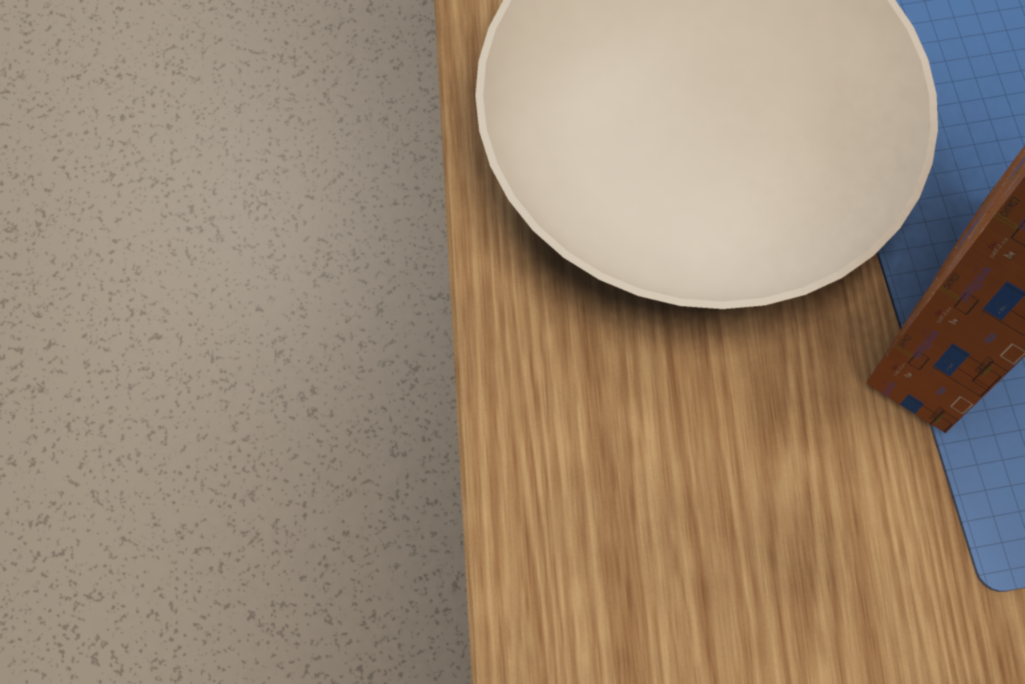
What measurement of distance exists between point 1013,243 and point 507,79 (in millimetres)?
233

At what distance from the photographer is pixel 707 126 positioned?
1.989 ft

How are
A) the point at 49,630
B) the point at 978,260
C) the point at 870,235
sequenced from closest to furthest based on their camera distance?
the point at 978,260 < the point at 870,235 < the point at 49,630

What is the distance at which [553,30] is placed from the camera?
23.81 inches

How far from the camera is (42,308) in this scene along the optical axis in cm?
127.6

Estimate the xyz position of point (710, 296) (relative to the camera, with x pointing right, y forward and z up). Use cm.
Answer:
(7.7, 55.0, 1.8)

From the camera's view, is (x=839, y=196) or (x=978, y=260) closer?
(x=978, y=260)

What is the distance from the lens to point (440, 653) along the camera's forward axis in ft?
3.850

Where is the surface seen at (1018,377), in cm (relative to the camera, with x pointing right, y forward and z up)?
(20.5, 57.2, -1.4)

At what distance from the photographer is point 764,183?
1.958 feet

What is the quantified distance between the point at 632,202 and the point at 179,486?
73.6cm

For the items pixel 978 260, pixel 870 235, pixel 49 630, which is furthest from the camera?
pixel 49 630

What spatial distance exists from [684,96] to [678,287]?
10.0 centimetres

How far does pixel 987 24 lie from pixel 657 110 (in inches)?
6.22

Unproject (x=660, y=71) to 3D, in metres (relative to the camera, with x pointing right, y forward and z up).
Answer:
(0.064, 0.615, 0.118)

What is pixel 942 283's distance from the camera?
0.474 metres

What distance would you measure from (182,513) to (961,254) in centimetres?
87.1

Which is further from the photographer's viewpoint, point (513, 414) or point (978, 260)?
point (513, 414)

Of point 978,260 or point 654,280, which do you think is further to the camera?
point 654,280

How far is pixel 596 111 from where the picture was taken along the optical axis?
60.8 cm

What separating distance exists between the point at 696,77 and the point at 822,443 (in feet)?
0.556

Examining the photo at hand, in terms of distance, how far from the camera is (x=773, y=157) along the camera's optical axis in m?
0.602

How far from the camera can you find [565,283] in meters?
0.586
